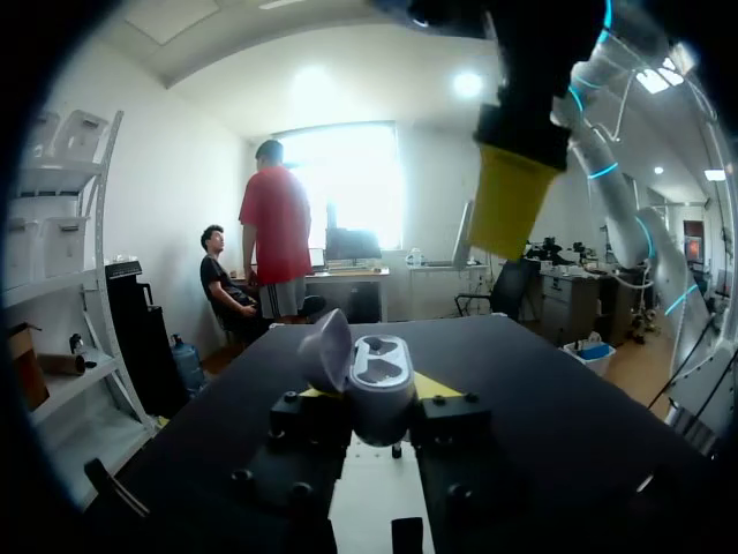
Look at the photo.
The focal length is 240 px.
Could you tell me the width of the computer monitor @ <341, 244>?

Approx. 29.6 cm

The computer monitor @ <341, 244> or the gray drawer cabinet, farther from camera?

The computer monitor

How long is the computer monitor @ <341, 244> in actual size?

Approx. 53.5 cm

